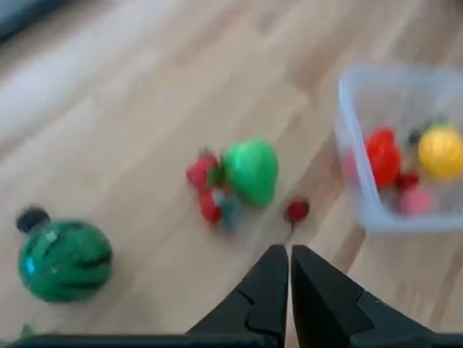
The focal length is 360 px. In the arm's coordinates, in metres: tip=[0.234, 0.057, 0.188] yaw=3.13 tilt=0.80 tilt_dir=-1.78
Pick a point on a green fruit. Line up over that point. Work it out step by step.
Green fruit: pixel (251, 164)
Where the gripper would land: (226, 329)
Error right in the image ~ 0.011 m
Error up in the image ~ 0.131 m
Image right, in the arm's axes = (cos(yaw), sin(yaw)) = (cos(3.13), sin(3.13)) = (-1.000, 0.012)
Image up, in the arm's axes = (-sin(yaw), cos(yaw)) = (-0.012, -1.000)
Move = error right * image right + error up * image up = 0.011 * (-1.000, 0.012) + 0.131 * (-0.012, -1.000) = (-0.013, -0.131) m
Goal = tip + move = (0.234, 0.057) + (-0.013, -0.131) = (0.221, -0.074) m
Distance to move = sqrt((-0.013)**2 + (-0.131)**2) = 0.132 m
Lined up before moving (within 0.02 m)? 0.132 >= 0.02, so no
